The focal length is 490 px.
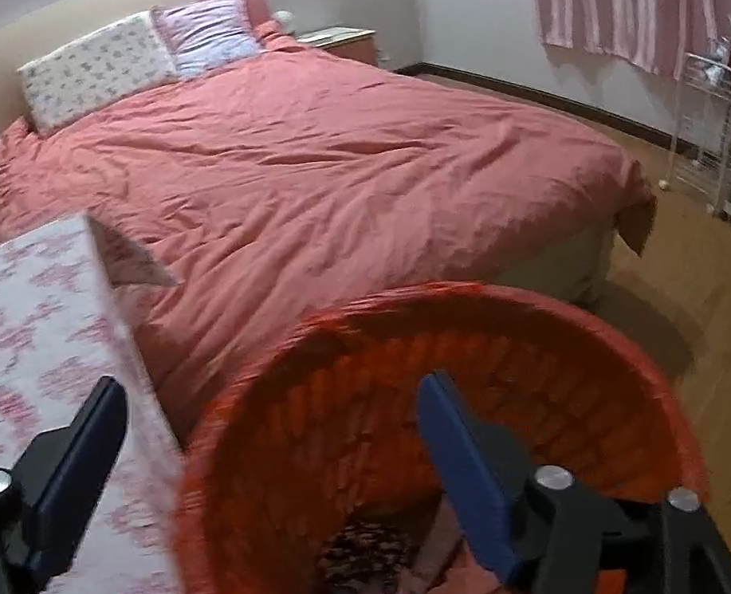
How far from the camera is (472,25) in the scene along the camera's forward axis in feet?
8.100

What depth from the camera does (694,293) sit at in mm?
1204

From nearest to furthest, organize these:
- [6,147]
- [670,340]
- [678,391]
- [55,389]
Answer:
[55,389] < [678,391] < [670,340] < [6,147]

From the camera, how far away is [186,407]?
1.966ft

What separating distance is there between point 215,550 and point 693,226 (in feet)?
5.836

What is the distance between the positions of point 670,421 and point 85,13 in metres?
2.325

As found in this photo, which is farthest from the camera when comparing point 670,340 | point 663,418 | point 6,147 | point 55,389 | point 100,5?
point 100,5

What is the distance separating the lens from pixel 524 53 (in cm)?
231.4

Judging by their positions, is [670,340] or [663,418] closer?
[663,418]

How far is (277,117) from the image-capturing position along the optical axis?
4.325 feet

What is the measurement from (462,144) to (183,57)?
146.1 centimetres

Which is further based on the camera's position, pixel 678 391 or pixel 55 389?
pixel 678 391

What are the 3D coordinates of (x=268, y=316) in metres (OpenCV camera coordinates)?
(-0.133, 0.028, 0.667)

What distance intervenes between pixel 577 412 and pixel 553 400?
0.80 inches

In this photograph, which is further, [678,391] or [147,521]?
[678,391]

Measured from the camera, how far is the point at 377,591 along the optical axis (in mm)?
358

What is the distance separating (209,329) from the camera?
645 mm

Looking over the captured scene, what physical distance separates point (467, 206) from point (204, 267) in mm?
451

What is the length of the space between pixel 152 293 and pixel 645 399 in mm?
636

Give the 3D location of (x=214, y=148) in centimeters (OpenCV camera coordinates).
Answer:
(-38.8, -38.8, 120.2)

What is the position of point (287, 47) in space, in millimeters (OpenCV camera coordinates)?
(-310, -1081, 1925)

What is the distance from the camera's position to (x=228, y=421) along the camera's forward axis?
25.1 centimetres

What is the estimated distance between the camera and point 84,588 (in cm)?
16.6
